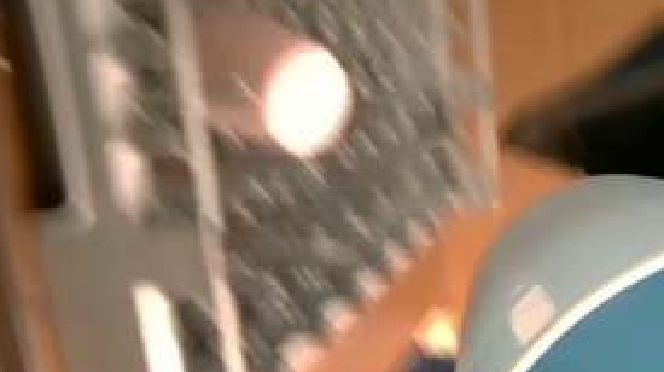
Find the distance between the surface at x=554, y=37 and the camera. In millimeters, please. 847
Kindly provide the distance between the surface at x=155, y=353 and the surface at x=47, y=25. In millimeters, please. 161
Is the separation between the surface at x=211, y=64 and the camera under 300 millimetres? No
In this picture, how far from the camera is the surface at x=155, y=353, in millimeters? 398
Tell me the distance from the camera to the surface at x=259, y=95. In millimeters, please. 411
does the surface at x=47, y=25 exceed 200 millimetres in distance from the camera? Yes
